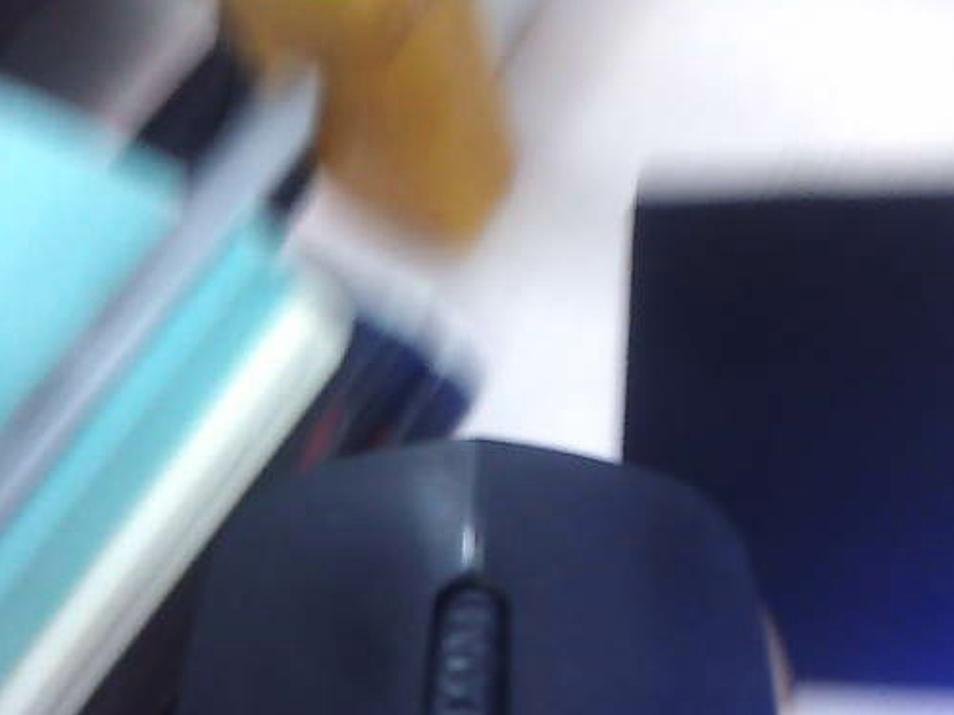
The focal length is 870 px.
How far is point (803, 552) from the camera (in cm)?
32.7
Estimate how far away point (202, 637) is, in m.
0.083
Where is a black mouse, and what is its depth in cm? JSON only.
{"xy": [485, 673], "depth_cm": 7.5}
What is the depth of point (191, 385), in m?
0.287
